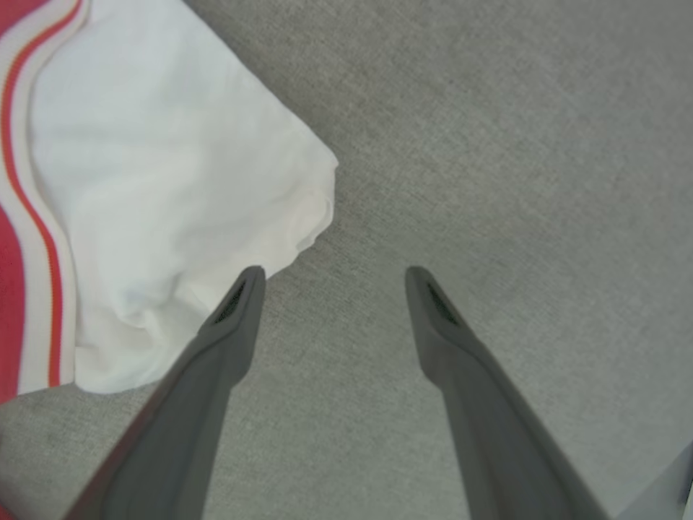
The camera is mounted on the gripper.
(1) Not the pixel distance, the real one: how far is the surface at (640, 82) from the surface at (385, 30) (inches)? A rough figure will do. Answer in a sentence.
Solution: The distance separating the surface at (640, 82) and the surface at (385, 30) is roughly 5 inches.
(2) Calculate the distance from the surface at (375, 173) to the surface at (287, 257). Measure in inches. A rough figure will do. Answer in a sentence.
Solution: Between the surface at (375, 173) and the surface at (287, 257), the distance is 2 inches.
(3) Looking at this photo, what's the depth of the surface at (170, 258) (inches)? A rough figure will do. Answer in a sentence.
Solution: The camera is separated from the surface at (170, 258) by 5 inches.
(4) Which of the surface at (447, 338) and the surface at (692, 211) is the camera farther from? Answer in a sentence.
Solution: Looking at the surface at (447, 338) and the surface at (692, 211), the one further back is the surface at (692, 211).
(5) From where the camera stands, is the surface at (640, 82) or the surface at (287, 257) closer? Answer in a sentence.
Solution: Between the surface at (640, 82) and the surface at (287, 257), the one more in the foreground is the surface at (287, 257).
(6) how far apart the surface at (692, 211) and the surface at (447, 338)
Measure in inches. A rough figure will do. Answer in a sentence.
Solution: Going straight from the surface at (692, 211) to the surface at (447, 338) covers 8 inches.
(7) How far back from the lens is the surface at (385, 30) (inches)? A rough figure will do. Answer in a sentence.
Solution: Measured from the camera, the surface at (385, 30) is 5 inches away.
